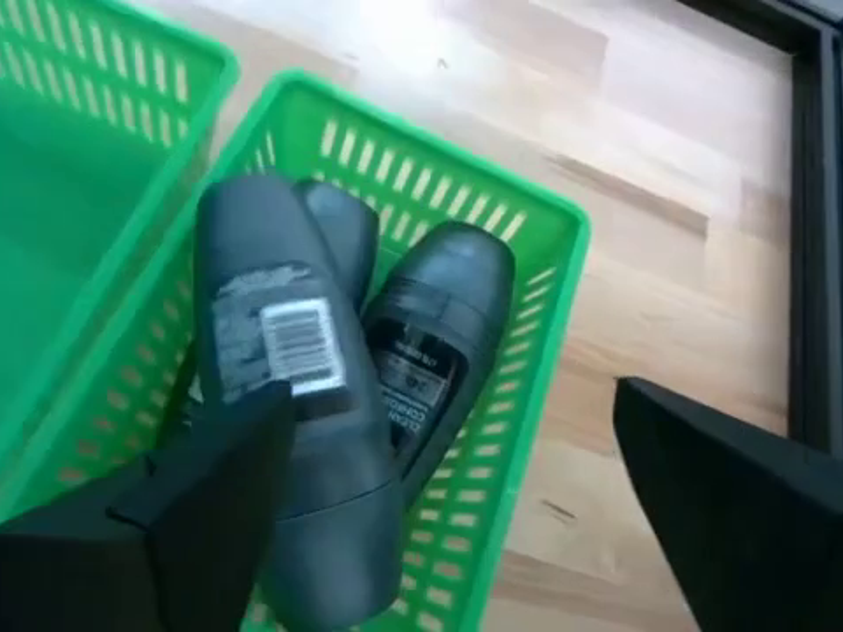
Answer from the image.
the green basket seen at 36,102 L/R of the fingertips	Left
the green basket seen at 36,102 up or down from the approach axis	Up
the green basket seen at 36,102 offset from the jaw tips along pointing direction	12.8 centimeters
